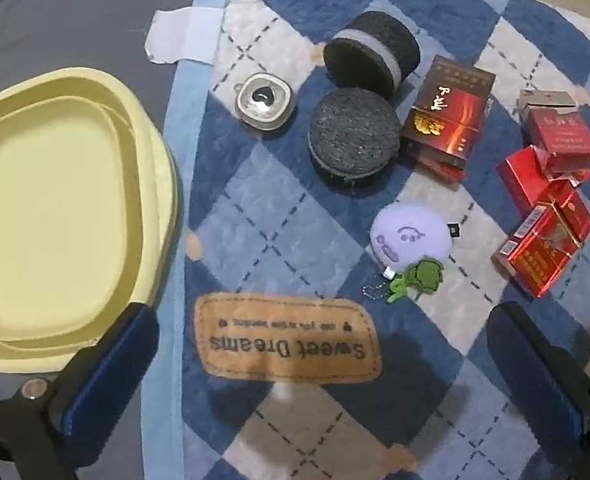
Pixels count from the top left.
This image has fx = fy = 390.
Which is farther away in this picture, point (137, 369) or the dark red box @ (449, 117)? The dark red box @ (449, 117)
Depth to the blue checked blanket @ (451, 410), please. Approximately 10.8 inches
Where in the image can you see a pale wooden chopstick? Pale wooden chopstick not visible
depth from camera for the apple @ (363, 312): No apple in view
Where in the image do you see the purple plush, and how far from the camera (in inches)? (411, 237), 11.1 inches
